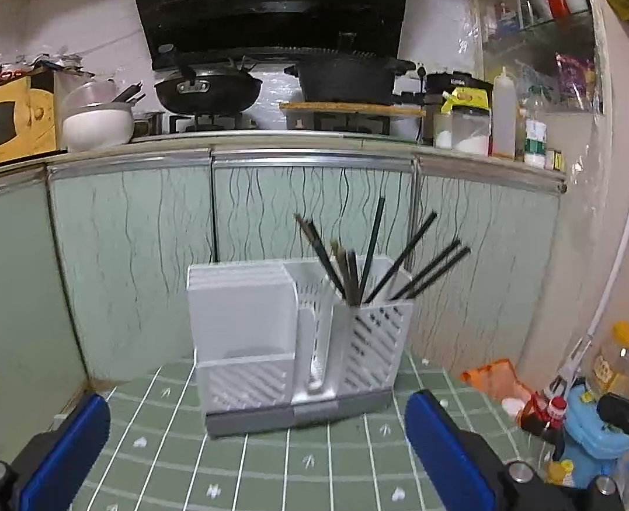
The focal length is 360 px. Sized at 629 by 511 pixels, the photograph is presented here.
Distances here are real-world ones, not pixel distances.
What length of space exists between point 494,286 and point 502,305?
0.069m

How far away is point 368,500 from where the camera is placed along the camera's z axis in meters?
0.301

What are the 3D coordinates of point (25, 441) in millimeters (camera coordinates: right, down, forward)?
(-697, 445, 579)

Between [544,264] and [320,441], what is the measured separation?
2.680 feet

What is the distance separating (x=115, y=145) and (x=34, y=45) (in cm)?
107.0

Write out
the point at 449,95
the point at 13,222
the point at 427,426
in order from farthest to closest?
the point at 449,95, the point at 13,222, the point at 427,426

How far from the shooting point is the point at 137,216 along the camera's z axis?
0.777 m

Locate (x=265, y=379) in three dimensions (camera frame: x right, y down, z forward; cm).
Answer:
(-5.0, 13.2, 36.3)

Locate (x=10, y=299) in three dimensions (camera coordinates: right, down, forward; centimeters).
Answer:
(-68.3, 8.0, 59.7)

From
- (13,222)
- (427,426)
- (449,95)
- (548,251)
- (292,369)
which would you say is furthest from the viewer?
(449,95)

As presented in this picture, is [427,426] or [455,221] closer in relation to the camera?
[427,426]

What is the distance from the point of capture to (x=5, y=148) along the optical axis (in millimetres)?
808

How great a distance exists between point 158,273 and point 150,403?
479 millimetres

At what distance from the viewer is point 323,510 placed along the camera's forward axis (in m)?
0.287

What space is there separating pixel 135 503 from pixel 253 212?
63.5cm

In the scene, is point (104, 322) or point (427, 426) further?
point (104, 322)

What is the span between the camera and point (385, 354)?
15.79 inches

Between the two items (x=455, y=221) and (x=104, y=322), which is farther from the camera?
(x=104, y=322)

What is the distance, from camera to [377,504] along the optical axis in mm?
297

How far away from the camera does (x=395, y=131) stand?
1.260 m

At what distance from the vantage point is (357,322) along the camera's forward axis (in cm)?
37.0

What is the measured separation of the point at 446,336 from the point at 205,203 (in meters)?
0.689

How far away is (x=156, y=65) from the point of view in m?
1.127
